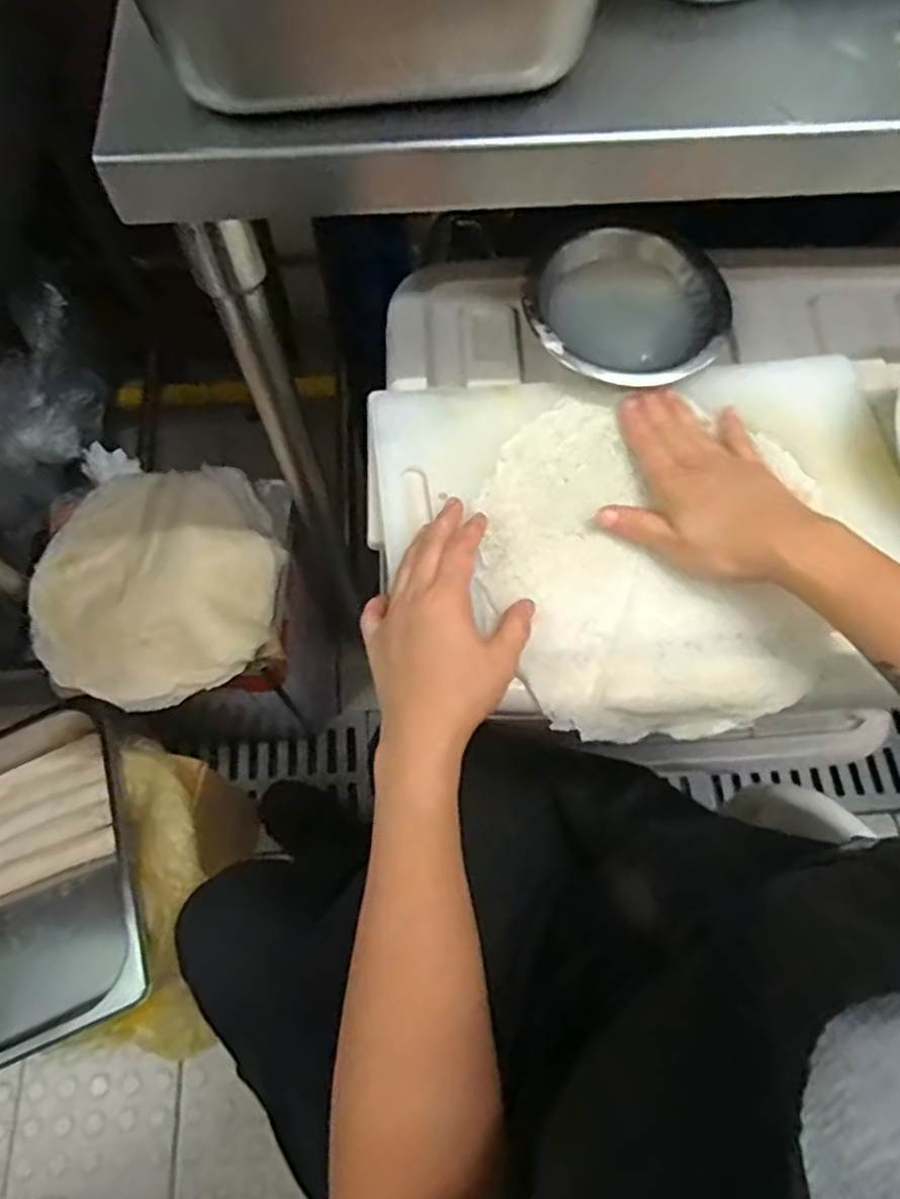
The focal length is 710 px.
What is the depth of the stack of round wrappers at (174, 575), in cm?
75.9
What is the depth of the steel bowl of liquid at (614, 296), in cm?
53.5
